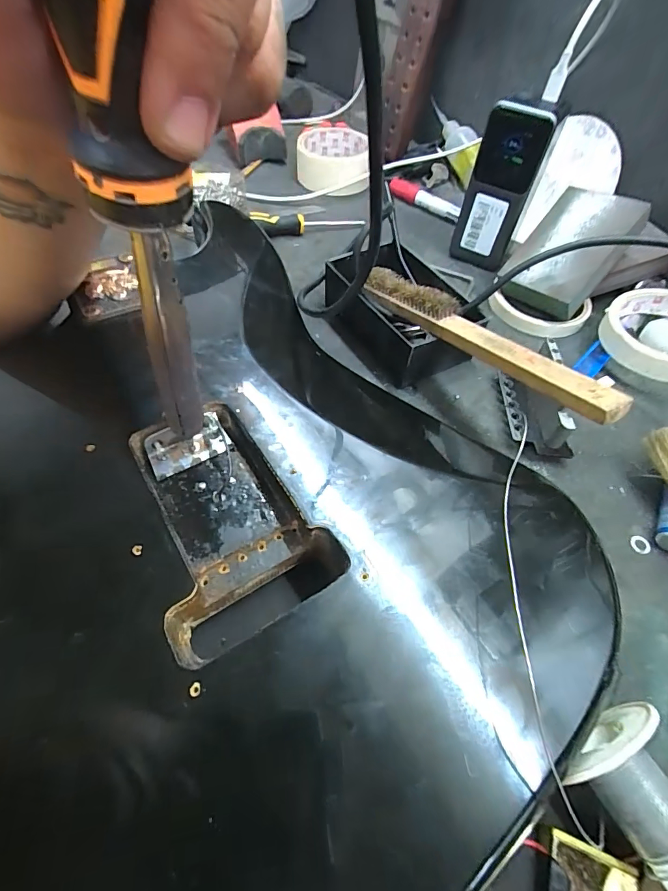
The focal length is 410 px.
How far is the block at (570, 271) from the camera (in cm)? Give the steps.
Endpoints: (614, 194), (526, 307)
Physical size ~ 12.5 cm
Size in the image = sqrt((614 - 526)**2 + (307 - 194)**2) = 143 px
Distance = focal length * physical size / size in the image = 410 * 12.5 / 143 = 35.8 cm
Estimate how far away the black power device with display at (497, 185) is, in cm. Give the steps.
Endpoints: (531, 100), (470, 264)
Physical size ~ 15.8 cm
Size in the image = sqrt((531 - 470)**2 + (264 - 100)**2) = 175 px
Distance = focal length * physical size / size in the image = 410 * 15.8 / 175 = 37.0 cm
